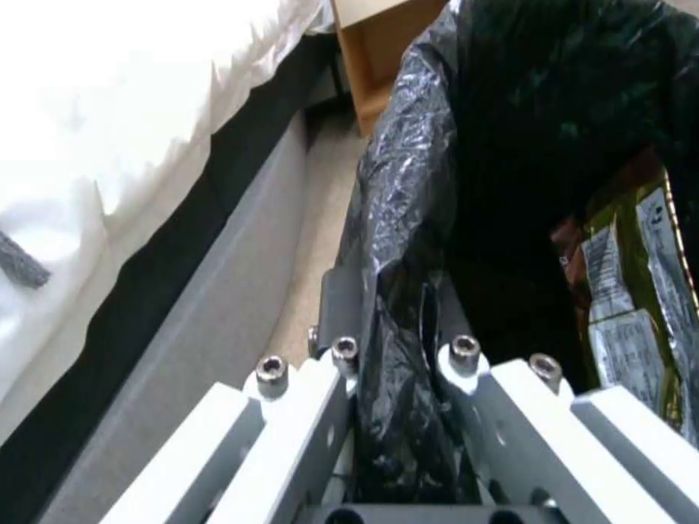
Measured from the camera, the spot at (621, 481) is 5.8 centimeters away.
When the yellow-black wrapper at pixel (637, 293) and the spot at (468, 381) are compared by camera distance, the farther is the yellow-black wrapper at pixel (637, 293).
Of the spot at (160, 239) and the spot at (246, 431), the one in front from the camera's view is the spot at (246, 431).
